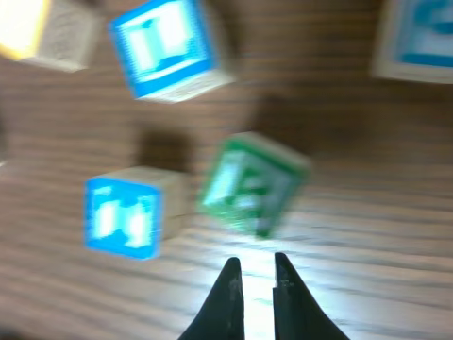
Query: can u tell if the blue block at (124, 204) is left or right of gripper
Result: Left.
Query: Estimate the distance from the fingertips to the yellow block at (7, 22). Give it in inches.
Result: Roughly 5.4 in.
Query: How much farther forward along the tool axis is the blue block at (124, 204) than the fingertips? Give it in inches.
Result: Roughly 1.2 in.
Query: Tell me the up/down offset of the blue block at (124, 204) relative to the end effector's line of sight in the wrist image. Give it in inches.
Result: 0.3 in up.
